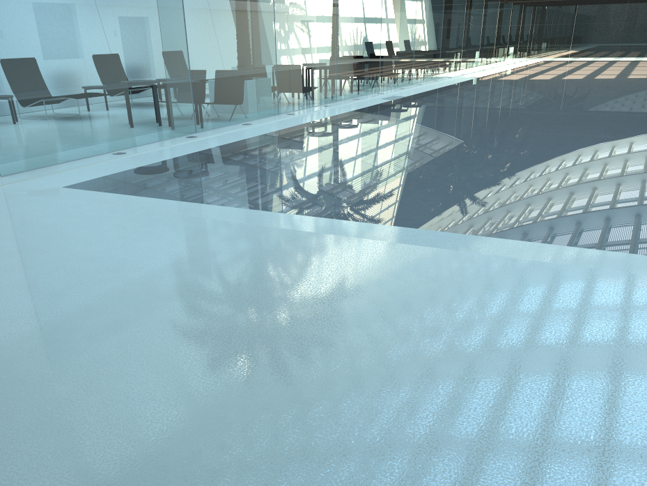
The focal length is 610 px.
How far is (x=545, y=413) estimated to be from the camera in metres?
2.53

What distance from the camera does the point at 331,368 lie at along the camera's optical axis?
9.61 feet

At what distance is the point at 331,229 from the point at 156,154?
186 inches

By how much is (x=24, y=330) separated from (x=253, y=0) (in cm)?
1003

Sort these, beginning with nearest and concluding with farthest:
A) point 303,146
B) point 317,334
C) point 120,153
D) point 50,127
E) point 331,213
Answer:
point 317,334 < point 331,213 < point 50,127 < point 120,153 < point 303,146

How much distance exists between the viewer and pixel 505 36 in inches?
1256

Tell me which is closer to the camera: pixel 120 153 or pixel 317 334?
pixel 317 334

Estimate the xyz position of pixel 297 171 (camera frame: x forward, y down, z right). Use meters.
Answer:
(7.89, -0.87, -0.33)

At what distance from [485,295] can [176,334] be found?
1.90m

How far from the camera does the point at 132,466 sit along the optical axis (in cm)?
220

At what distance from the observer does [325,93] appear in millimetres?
15238

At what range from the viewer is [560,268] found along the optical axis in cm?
425

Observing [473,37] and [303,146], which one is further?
[473,37]

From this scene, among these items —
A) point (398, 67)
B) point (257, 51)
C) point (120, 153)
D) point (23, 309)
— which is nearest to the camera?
point (23, 309)

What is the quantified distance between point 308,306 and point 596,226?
3.00m

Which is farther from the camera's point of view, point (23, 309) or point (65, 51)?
point (65, 51)

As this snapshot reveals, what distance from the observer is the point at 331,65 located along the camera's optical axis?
15.3 meters

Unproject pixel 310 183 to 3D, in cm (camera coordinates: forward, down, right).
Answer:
(722, -67, -15)

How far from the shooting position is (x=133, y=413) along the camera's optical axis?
2553 mm

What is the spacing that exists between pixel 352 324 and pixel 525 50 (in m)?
37.1

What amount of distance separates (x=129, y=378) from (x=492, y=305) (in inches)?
83.7

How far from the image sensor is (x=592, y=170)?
7.63 metres

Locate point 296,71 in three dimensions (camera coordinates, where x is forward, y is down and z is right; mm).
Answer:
(13868, -3584, -589)
